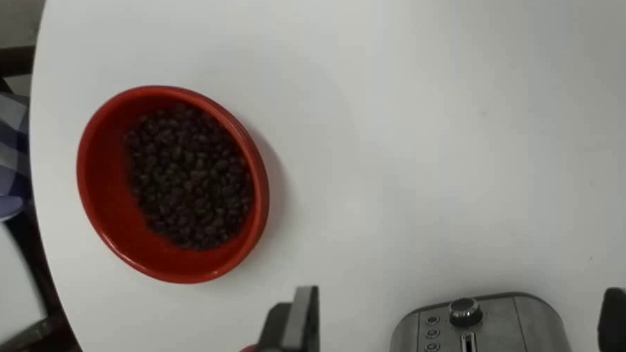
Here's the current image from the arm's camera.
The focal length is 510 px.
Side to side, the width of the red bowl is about 16.6 cm.
